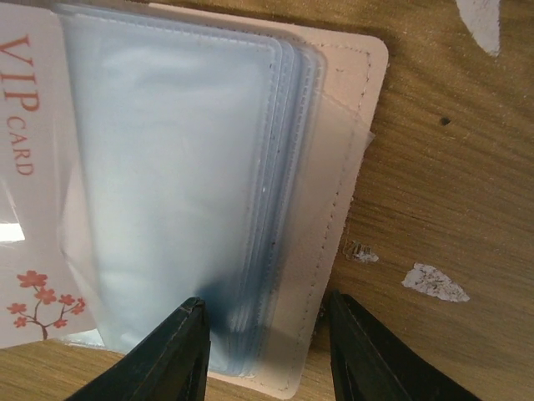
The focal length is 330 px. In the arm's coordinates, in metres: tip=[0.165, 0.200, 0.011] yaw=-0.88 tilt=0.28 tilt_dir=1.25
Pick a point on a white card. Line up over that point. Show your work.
White card: at (29, 209)
Spot straight below the gripper: (269, 314)
Error right in the picture ≈ -0.059 m
Error up in the picture ≈ 0.034 m
Picture right, in the arm's axes = (cos(yaw), sin(yaw)) = (cos(-0.88), sin(-0.88)) = (0.637, -0.771)
Picture up, in the arm's axes = (-sin(yaw), cos(yaw)) = (0.771, 0.637)
Move = error right × picture right + error up × picture up = -0.059 × (0.637, -0.771) + 0.034 × (0.771, 0.637) = (-0.011, 0.067) m
New position = tip + move = (0.165, 0.200) + (-0.011, 0.067) = (0.154, 0.267) m
Distance to move = √((-0.011)² + 0.067²) = 0.068 m
Lined up before moving (within 0.02 m)? 0.068 ≥ 0.02, so no
